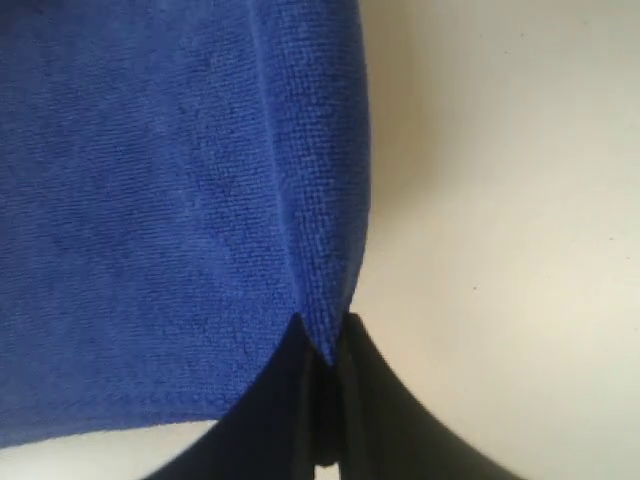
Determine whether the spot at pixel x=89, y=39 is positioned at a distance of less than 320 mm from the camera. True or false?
true
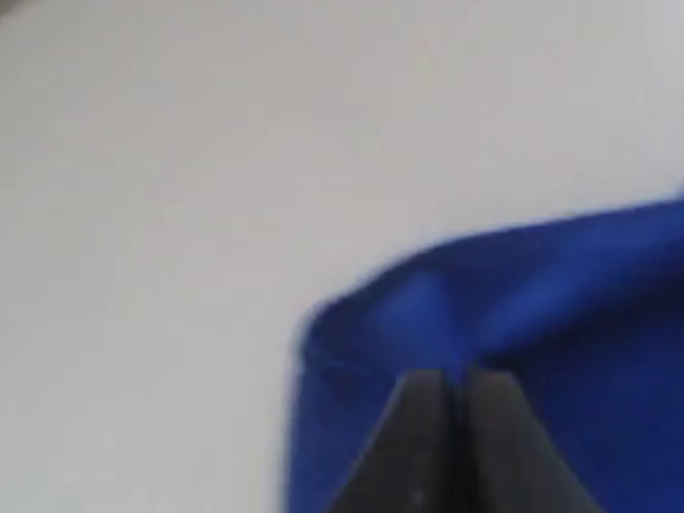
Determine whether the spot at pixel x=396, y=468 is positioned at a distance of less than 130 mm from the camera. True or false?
true
